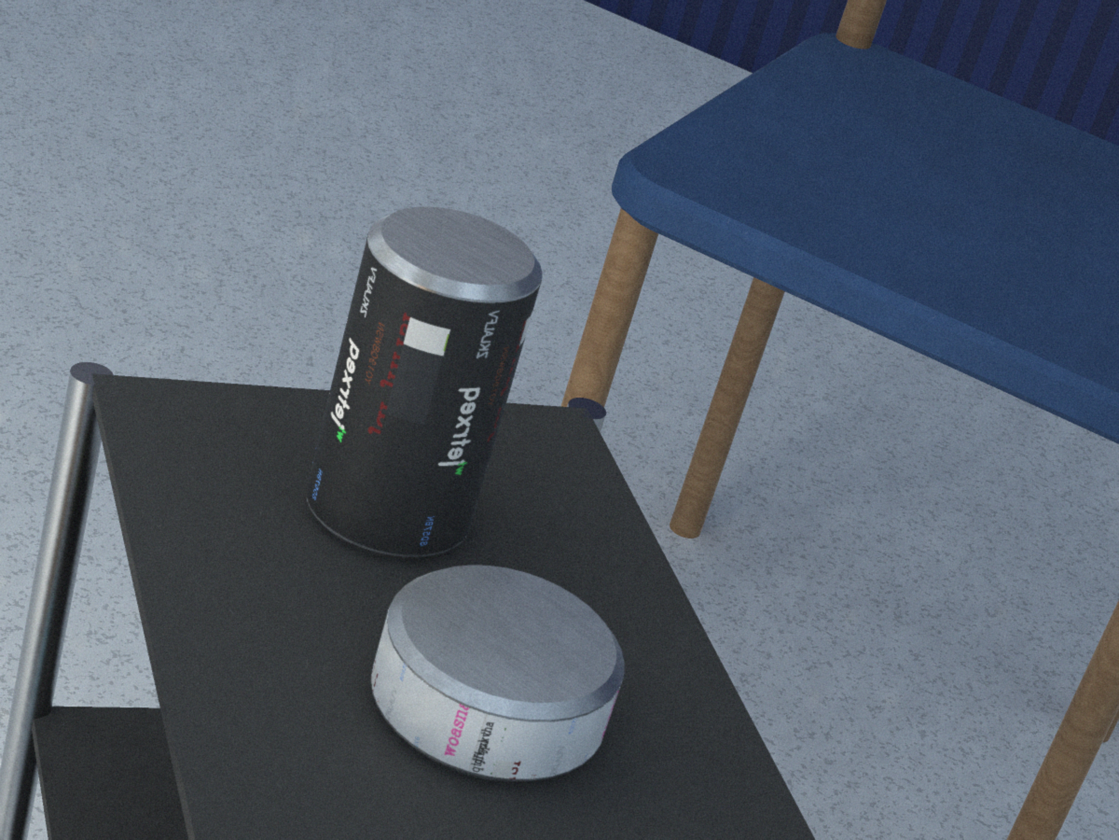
pixel (146,668) depth estimate: 1.63 m
viewer distance to pixel (107,333): 2.01 m
far object the can at (421,381) vs pixel (245,18): pixel (245,18)
3D distance between pixel (107,333) and the can at (421,381): 1.23 m
depth to pixel (714,94): 2.88 m
pixel (599,228) z distance from camera: 2.46 m
camera-to-pixel (681,349) distance: 2.27 m
